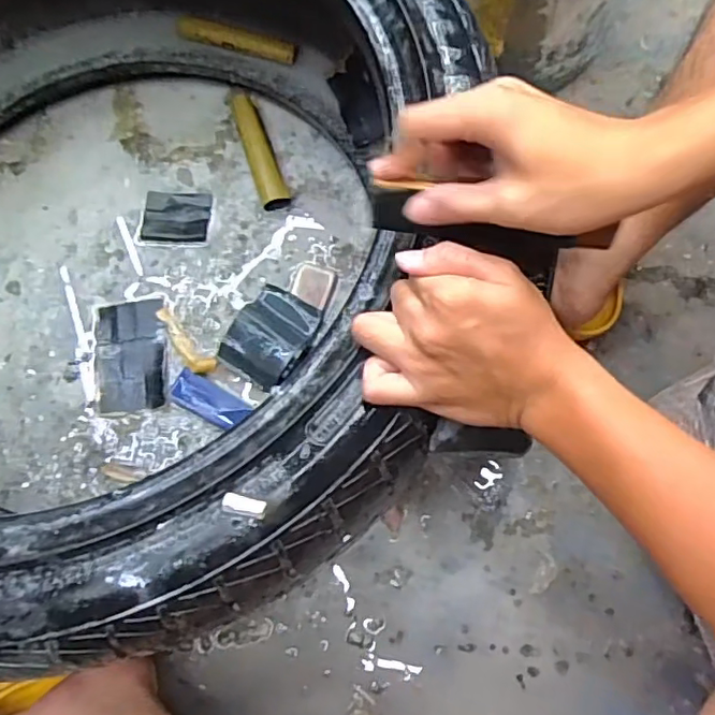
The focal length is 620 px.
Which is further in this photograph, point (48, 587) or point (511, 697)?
point (511, 697)

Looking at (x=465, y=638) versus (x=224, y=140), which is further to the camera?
(x=224, y=140)

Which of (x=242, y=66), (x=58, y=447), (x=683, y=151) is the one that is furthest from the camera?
(x=242, y=66)

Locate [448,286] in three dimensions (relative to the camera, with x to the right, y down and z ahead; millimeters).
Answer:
(47, -37, 321)

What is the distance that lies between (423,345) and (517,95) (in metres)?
0.129

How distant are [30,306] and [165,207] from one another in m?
0.177

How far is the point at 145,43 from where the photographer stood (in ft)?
2.322

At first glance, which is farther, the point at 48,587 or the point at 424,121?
the point at 48,587

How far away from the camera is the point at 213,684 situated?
0.537m

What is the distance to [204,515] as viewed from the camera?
1.119 ft

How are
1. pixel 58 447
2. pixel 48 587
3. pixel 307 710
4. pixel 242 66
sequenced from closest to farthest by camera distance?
pixel 48 587 < pixel 307 710 < pixel 58 447 < pixel 242 66

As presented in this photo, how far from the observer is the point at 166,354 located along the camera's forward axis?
2.074 ft

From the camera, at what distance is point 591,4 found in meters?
0.581

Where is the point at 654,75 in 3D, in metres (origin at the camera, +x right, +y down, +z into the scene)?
(0.346, -0.328, 0.720)

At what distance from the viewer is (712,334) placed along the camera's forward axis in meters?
0.626

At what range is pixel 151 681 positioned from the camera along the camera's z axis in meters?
0.492

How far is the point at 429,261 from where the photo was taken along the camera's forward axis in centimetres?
33.1

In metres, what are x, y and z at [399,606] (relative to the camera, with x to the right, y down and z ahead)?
(0.038, 0.225, 0.559)

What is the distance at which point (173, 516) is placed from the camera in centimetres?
34.0

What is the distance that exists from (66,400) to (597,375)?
0.520 meters

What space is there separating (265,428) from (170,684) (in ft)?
1.032

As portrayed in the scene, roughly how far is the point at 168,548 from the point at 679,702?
46.2cm

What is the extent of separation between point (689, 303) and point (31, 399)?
67.8cm
